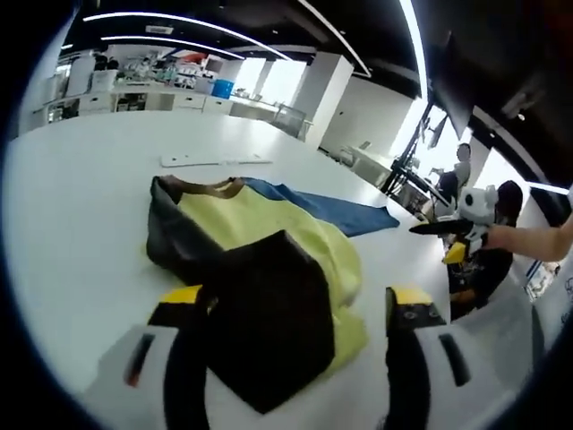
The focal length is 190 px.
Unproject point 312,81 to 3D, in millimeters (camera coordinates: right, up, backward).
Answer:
(428, 3156, -3886)

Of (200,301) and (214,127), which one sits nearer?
(200,301)

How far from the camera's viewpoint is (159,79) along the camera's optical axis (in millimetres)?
3256

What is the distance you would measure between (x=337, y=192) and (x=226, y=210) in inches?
13.58

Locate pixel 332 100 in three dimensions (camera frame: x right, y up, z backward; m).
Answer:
(0.952, 2.732, -4.114)

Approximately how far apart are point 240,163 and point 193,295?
0.38 meters

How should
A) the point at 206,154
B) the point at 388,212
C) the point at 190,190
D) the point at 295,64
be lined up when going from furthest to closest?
the point at 295,64 → the point at 388,212 → the point at 206,154 → the point at 190,190

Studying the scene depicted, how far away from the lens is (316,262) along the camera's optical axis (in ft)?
0.55

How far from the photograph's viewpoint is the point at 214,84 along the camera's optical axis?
2.04 m

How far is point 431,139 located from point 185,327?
2.05 metres

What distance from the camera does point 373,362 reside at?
13.7cm

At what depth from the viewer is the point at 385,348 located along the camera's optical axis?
0.508ft

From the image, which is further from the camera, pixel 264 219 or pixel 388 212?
pixel 388 212

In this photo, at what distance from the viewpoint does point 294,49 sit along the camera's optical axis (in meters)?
4.08

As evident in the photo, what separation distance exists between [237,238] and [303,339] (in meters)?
0.14

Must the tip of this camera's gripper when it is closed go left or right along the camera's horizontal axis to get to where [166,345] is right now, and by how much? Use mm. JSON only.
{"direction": "left", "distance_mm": 50}

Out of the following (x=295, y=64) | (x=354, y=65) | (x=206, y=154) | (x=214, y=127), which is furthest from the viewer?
(x=295, y=64)

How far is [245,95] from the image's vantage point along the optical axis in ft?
15.25

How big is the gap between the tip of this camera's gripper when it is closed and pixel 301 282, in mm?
23

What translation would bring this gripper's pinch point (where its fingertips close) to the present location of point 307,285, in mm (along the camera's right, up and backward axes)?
(13, -10, -18)

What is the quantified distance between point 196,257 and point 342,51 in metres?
4.94

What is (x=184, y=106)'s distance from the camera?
5.433 ft

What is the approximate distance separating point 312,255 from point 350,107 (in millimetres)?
5479

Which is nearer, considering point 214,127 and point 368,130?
point 214,127

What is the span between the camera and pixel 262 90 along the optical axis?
526.0cm

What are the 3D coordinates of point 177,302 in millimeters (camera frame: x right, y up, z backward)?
(-65, -52, -81)

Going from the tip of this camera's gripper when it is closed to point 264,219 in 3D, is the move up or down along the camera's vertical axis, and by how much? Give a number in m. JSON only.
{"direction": "up", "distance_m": 0.037}
